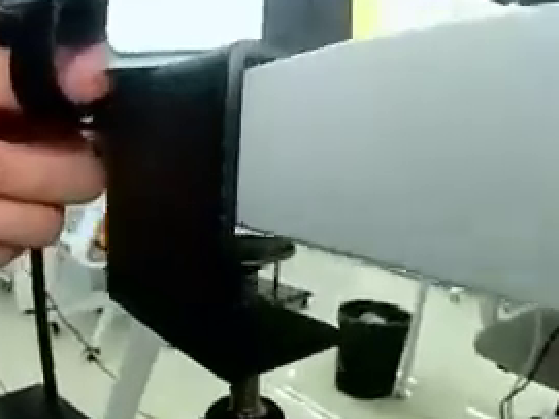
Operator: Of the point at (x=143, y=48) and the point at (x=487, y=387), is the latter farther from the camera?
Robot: yes
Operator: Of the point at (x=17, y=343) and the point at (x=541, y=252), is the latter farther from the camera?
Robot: no
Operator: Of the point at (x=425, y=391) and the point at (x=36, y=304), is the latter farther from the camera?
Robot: no
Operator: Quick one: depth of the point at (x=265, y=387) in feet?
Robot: 4.5 feet
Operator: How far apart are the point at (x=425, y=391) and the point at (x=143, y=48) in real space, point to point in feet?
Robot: 5.1 feet
